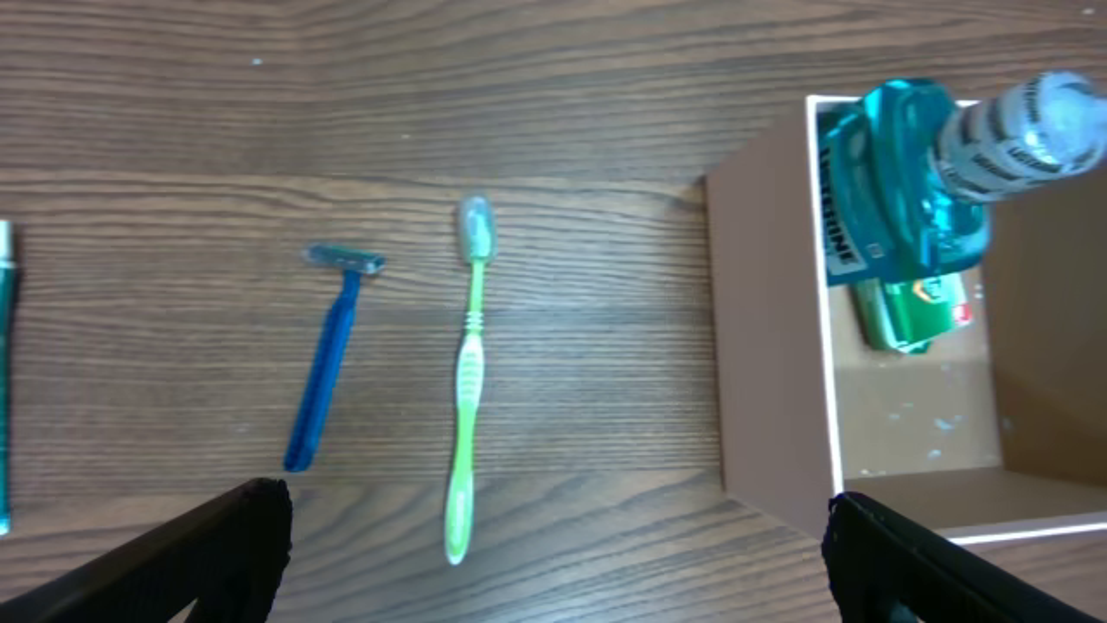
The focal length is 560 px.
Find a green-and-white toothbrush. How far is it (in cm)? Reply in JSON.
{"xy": [474, 213], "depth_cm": 28.5}
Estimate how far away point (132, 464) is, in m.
0.269
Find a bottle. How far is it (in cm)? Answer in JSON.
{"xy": [924, 158], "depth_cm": 19.0}
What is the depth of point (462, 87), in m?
0.311
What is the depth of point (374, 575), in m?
0.282
